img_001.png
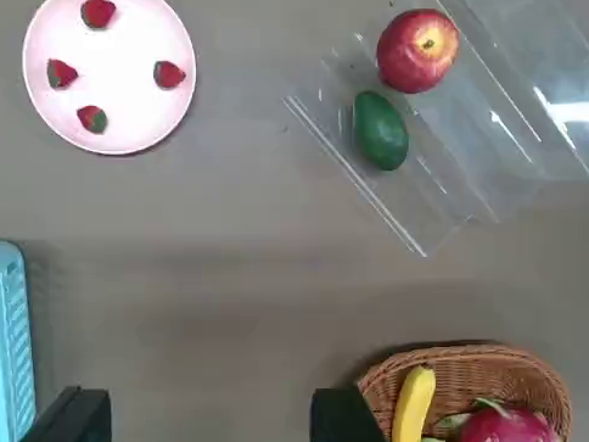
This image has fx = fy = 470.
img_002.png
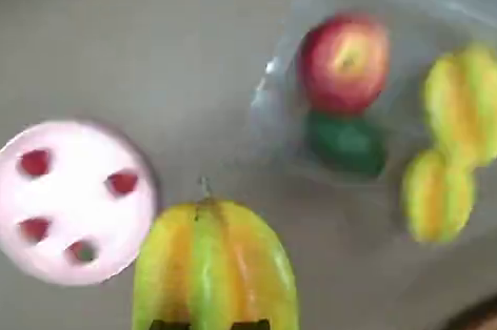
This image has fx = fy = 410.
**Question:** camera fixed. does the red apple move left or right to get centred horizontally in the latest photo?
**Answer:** left

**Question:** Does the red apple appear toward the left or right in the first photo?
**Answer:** right

